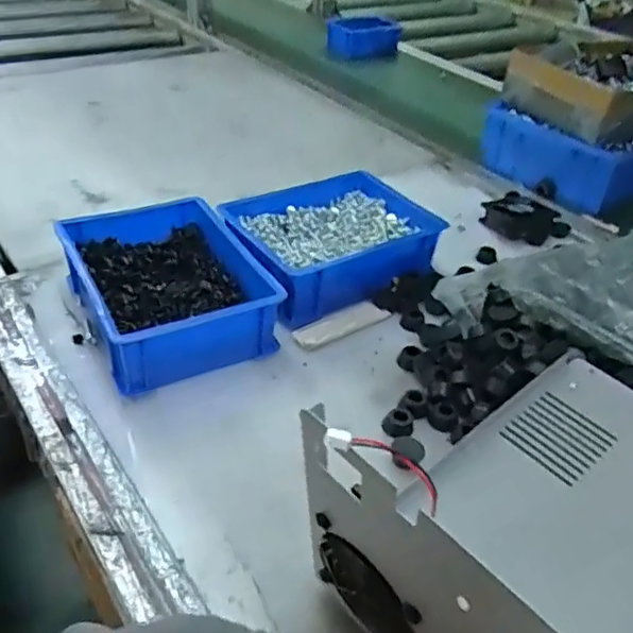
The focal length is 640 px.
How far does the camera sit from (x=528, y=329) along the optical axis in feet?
1.77

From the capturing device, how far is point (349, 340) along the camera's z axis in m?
0.58

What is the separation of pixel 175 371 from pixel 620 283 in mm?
385

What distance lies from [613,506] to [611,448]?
4.9 centimetres

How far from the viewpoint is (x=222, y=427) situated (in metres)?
0.51

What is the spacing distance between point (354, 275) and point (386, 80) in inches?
37.29

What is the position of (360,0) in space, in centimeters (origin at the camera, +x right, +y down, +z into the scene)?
(12.8, -91.7, 184.7)

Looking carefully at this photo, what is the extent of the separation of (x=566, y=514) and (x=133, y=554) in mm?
274

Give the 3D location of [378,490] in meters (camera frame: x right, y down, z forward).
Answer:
(0.031, 0.086, 0.316)

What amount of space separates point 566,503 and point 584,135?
1.773 feet

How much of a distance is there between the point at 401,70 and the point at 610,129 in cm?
72.4

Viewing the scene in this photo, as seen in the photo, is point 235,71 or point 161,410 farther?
point 235,71

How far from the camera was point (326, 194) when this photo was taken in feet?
2.37

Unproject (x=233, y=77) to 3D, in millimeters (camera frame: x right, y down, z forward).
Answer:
(-161, -461, 1227)

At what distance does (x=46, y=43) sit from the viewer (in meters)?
1.40

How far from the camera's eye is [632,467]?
0.43 m

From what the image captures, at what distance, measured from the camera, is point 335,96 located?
3.649 feet

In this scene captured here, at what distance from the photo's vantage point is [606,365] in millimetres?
511

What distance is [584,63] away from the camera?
87.3cm

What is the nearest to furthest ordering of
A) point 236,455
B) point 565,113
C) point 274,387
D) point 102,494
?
1. point 102,494
2. point 236,455
3. point 274,387
4. point 565,113

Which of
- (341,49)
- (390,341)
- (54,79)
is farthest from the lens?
(341,49)

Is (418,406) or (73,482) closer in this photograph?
(73,482)
